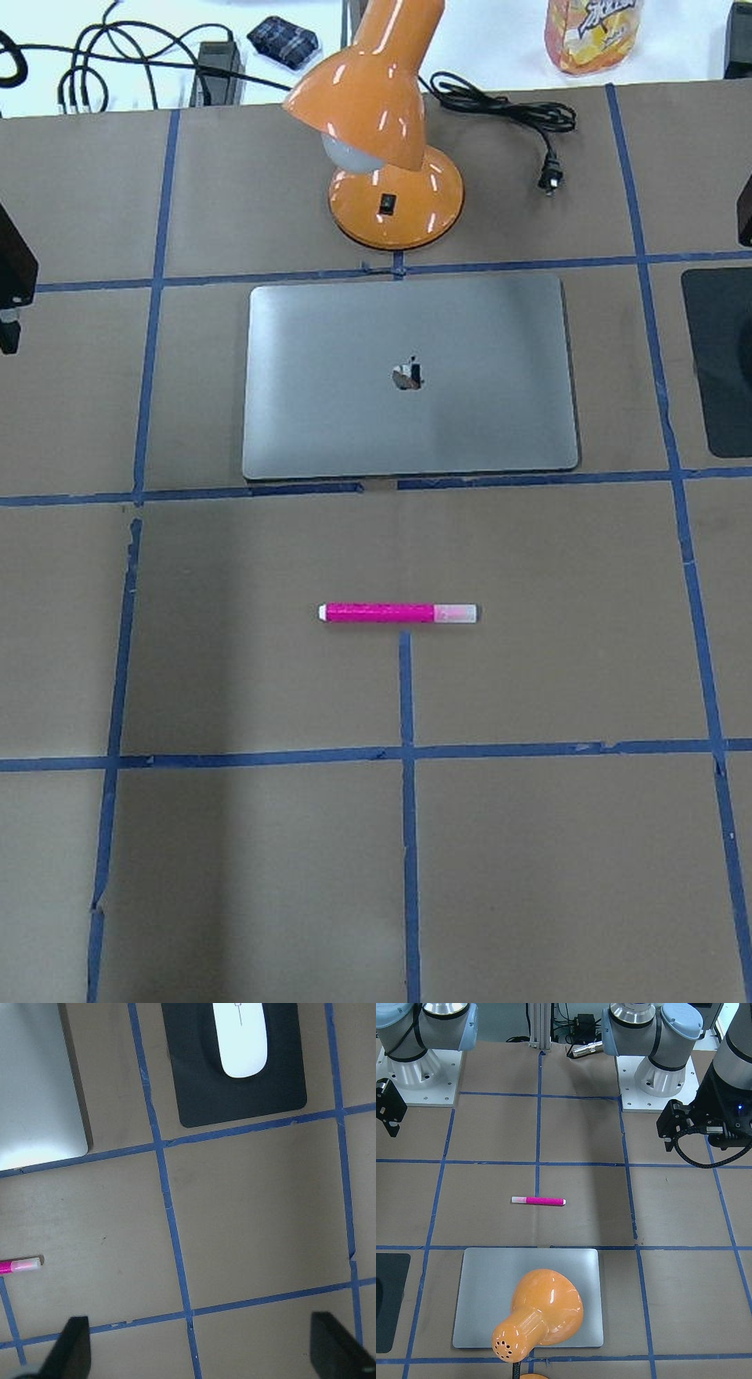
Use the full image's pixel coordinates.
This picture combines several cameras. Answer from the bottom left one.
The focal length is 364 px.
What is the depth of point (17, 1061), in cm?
44.7
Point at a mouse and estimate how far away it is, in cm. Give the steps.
Location: (240, 1041)
Edges: (218, 1041), (266, 1035)
Size in the image = sqrt((266 - 218)^2 + (1041 - 1035)^2) = 48 px
Real size: about 5.9 cm
Depth = focal length * real size / size in the image = 364 * 5.9 / 48 = 44.7 cm
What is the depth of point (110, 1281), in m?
0.51
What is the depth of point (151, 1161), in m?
0.48
